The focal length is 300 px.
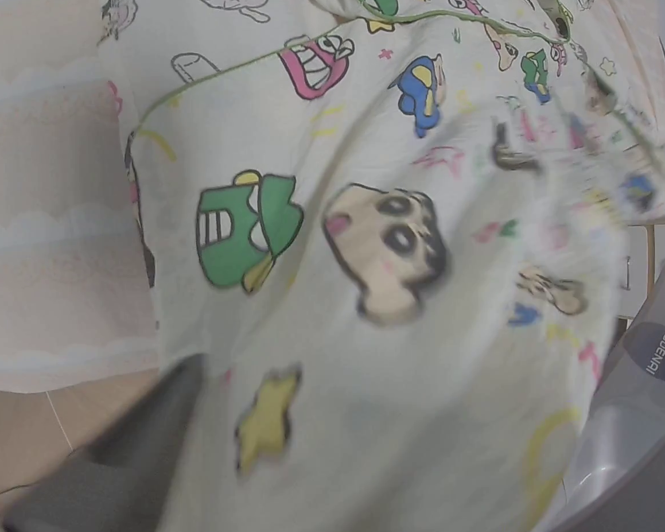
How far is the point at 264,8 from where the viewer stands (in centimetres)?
11.1

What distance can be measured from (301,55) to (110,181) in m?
0.108

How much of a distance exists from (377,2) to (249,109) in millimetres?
116

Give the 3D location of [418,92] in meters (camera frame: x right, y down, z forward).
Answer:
(0.046, -0.082, 0.130)

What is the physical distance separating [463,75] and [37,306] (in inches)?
10.59

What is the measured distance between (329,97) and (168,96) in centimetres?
7.1

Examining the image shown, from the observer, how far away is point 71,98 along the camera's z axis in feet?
0.292

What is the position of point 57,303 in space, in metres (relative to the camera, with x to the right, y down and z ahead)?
(-0.128, 0.025, 0.103)

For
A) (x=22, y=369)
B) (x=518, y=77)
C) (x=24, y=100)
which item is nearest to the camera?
(x=24, y=100)

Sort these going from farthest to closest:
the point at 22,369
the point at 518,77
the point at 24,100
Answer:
1. the point at 518,77
2. the point at 22,369
3. the point at 24,100

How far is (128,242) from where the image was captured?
11.2cm

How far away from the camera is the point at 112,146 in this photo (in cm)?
10.2

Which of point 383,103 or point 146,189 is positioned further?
point 383,103

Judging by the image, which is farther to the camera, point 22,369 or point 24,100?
point 22,369

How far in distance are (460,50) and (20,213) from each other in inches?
10.50

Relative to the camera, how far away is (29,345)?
0.104m

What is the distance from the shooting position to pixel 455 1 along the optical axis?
0.551ft

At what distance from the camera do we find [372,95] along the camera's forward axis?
0.411 ft

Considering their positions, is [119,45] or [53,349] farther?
[53,349]

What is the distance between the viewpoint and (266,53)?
111mm

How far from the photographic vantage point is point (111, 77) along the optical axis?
0.295 feet

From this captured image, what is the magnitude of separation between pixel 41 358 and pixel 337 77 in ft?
0.704

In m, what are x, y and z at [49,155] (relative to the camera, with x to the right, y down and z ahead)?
(-0.130, -0.047, 0.090)
